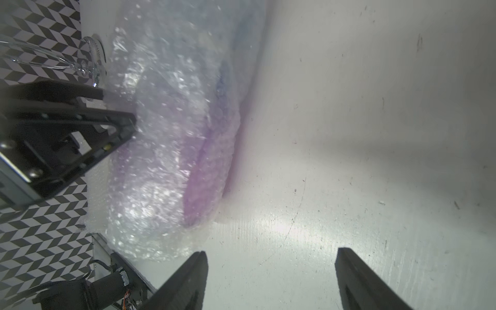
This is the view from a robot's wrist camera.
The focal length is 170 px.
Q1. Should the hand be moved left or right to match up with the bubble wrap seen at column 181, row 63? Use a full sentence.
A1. Compared with the jaws, the bubble wrap seen at column 181, row 63 is off to the left.

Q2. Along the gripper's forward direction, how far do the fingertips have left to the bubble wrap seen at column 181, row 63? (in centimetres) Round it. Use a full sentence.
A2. The gripper's remaining advance to be level with the bubble wrap seen at column 181, row 63 is 8 centimetres.

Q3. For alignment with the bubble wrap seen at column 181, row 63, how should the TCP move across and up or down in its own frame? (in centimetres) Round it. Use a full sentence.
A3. To line the gripper up with the bubble wrap seen at column 181, row 63 in its own frame, it should move 6 centimetres left and 9 centimetres up.

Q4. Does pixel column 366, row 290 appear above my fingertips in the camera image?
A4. No.

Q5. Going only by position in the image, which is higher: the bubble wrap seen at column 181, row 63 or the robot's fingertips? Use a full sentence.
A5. The bubble wrap seen at column 181, row 63 is higher in the image.

